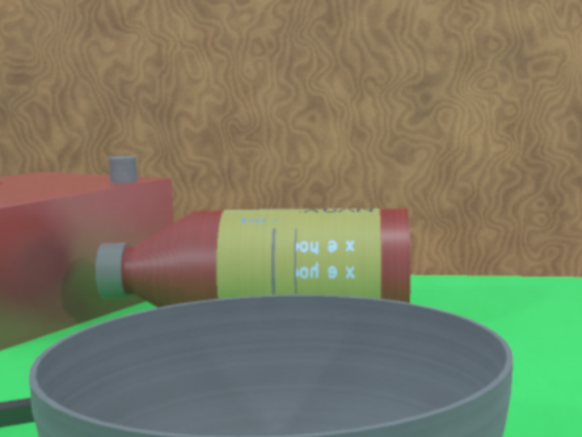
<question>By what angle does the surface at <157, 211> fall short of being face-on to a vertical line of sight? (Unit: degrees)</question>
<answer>90</answer>
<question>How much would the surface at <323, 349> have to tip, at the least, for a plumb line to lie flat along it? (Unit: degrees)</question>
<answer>14</answer>
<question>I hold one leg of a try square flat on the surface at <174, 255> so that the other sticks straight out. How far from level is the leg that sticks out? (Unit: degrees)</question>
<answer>23</answer>
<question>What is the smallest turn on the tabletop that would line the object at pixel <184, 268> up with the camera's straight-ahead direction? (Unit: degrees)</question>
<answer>85</answer>
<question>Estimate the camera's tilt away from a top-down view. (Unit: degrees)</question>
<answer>81</answer>
